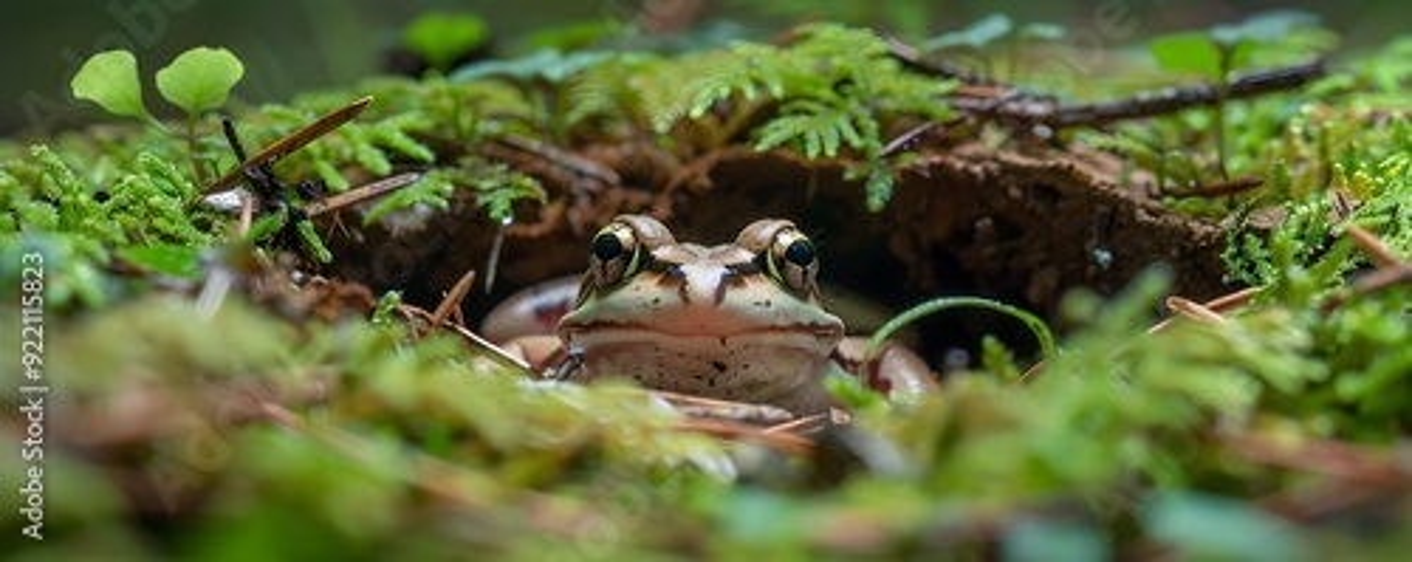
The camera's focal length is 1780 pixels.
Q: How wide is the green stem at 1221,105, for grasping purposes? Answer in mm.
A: 1 mm.
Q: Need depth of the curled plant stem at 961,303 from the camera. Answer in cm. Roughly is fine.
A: 17 cm.
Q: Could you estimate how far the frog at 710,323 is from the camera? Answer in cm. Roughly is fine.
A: 19 cm.
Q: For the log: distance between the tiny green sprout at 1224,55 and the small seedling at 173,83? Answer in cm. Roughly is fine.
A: 12 cm.
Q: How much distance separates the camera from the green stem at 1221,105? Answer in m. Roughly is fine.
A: 0.22 m.
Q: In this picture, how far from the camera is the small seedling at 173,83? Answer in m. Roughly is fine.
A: 0.19 m.
